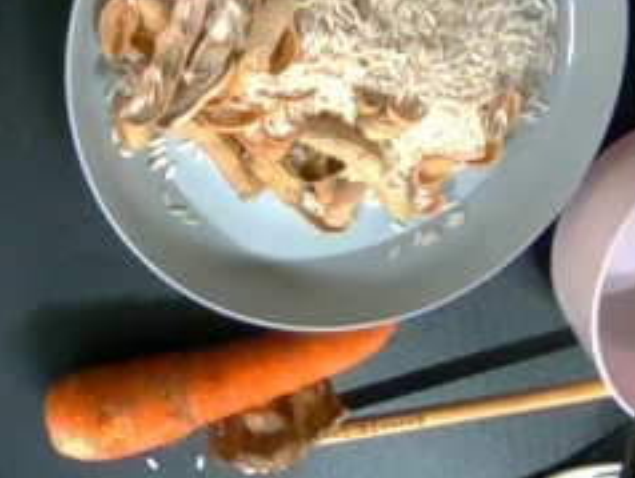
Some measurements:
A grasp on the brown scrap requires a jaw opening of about 0.9 in.
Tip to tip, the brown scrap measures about 2.0 in.
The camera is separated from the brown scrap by 12.6 in.
